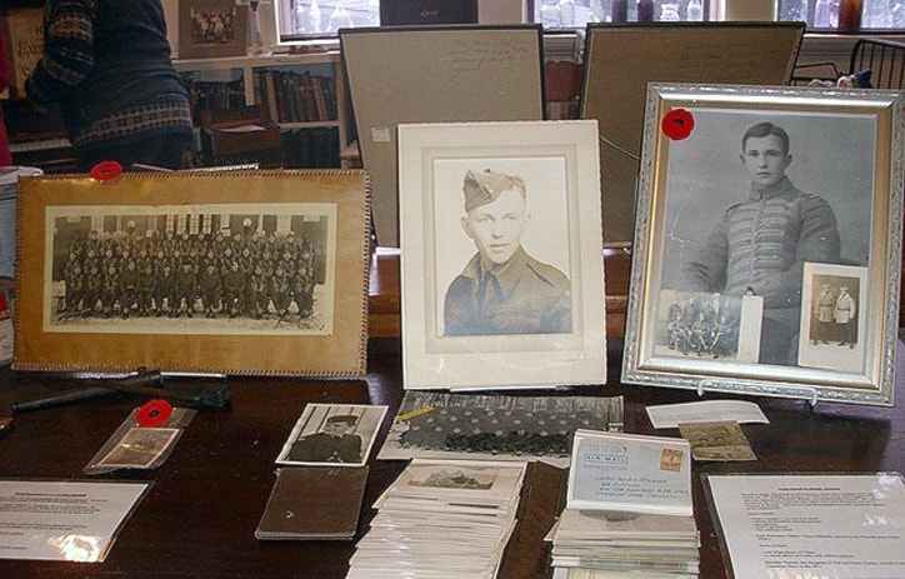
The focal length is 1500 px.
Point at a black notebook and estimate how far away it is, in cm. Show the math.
Location: (314, 504)
Edge pixels: (258, 524), (364, 487)
Size in pixels = sqrt((364 - 258)^2 + (524 - 487)^2) = 112 px
Actual size: about 12.0 cm
Depth = focal length * actual size / size in pixels = 1500 * 12.0 / 112 = 160.7 cm
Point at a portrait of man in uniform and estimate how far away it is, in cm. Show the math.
Location: (766, 211)
Edge pixels: (759, 362), (796, 116)
Size in pixels = sqrt((796 - 759)^2 + (362 - 116)^2) = 249 px
Actual size: about 29.3 cm
Depth = focal length * actual size / size in pixels = 1500 * 29.3 / 249 = 176.5 cm
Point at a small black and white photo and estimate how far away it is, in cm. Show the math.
Location: (193, 269)
Edge pixels: (50, 271), (333, 269)
Size in pixels = sqrt((333 - 50)^2 + (271 - 269)^2) = 283 px
Actual size: about 35.5 cm
Depth = focal length * actual size / size in pixels = 1500 * 35.5 / 283 = 188.2 cm
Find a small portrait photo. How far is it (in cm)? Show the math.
Location: (709, 325)
Edge pixels: (658, 323), (759, 329)
Size in pixels = sqrt((759 - 658)^2 + (329 - 323)^2) = 101 px
Actual size: about 12.1 cm
Depth = focal length * actual size / size in pixels = 1500 * 12.1 / 101 = 179.7 cm
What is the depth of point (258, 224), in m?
1.873
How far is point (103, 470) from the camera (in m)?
1.690
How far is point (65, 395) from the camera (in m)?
1.858
